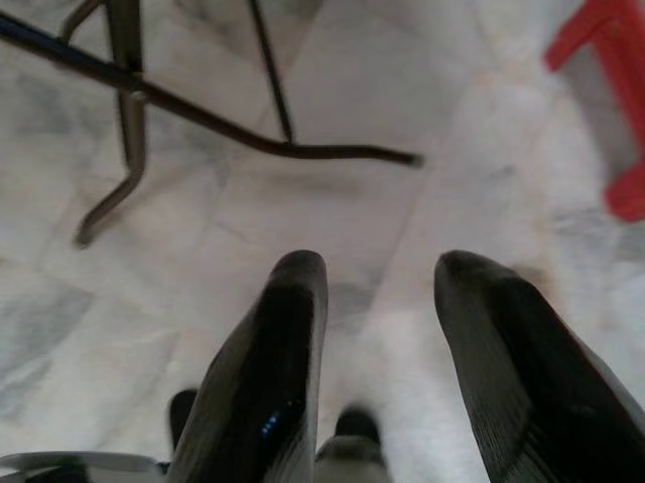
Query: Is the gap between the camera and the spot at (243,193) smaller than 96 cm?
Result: Yes
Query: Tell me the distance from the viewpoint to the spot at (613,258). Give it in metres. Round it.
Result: About 0.65 m
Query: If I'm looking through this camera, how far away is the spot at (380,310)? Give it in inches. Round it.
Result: About 26 in
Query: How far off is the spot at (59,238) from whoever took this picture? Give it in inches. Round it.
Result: About 31 in
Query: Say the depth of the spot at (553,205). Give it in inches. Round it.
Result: About 27 in
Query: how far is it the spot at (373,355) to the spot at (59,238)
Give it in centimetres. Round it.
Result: About 64 cm
